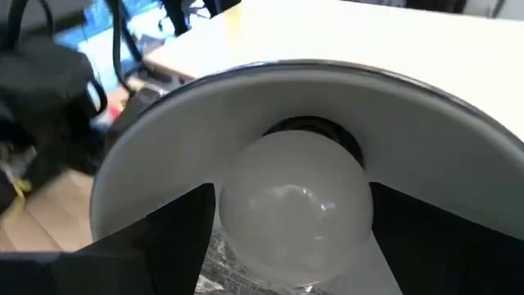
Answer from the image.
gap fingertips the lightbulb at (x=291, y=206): 3.0 centimeters.
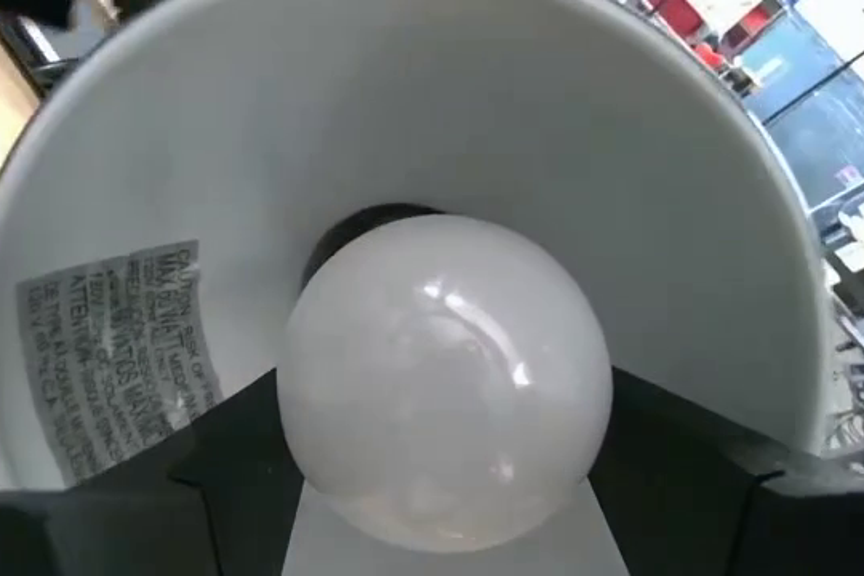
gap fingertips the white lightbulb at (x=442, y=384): 3.6 centimeters.
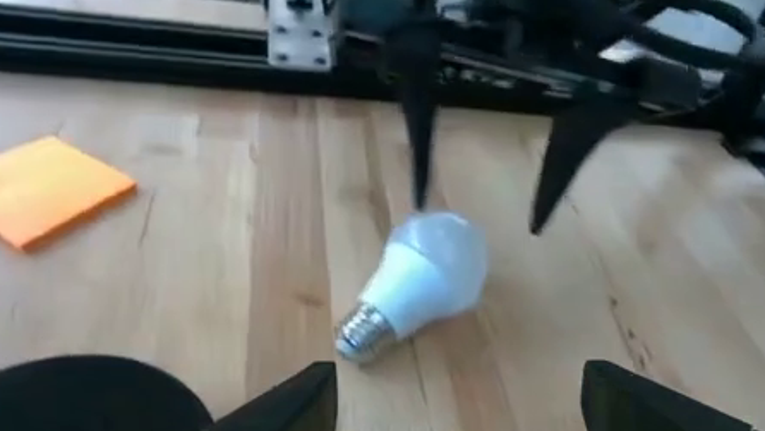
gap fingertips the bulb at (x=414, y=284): 16.8 centimeters.
